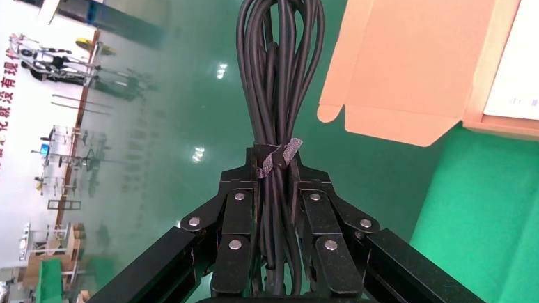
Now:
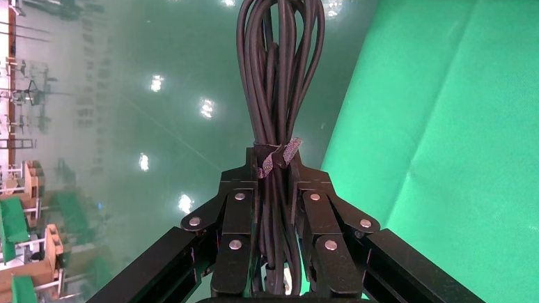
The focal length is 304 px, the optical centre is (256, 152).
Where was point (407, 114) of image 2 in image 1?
[483, 253]
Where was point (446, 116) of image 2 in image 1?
[528, 262]
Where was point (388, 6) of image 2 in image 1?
[455, 149]
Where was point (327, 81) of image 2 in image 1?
[395, 207]
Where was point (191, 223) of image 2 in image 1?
on the gripper
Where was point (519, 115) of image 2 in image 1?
out of view
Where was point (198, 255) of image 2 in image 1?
on the gripper
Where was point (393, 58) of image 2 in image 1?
[464, 197]
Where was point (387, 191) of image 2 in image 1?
out of view
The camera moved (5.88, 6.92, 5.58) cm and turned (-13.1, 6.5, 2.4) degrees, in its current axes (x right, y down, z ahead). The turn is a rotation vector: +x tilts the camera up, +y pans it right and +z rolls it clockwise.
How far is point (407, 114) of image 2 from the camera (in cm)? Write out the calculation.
In image 1: (483, 253)
Lens distortion: small
Without the rotation = (483, 253) rotated by (13.1, -6.5, -2.4) degrees = (427, 168)
Disparity in y = 168 − 114 = 54 px
Pixels from centre = 168 − 152 = 16 px
Depth = (focal length × move down − pixels from centre × move ahead) / disparity = (304 × 6.92 − 16 × 5.58) / 54 = (2103.68 − 89.28) / 54 = 2014.4 / 54 = 37.3 cm
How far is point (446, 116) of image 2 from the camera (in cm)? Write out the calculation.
In image 1: (528, 262)
Lens distortion: small
Without the rotation = (528, 262) rotated by (13.1, -6.5, -2.4) degrees = (463, 173)
Disparity in y = 173 − 116 = 57 px
Pixels from centre = 173 − 152 = 21 px
Depth = (focal length × move down − pixels from centre × move ahead) / disparity = (304 × 6.92 − 21 × 5.58) / 57 = (2103.68 − 117.18) / 57 = 1986.5 / 57 = 34.9 cm
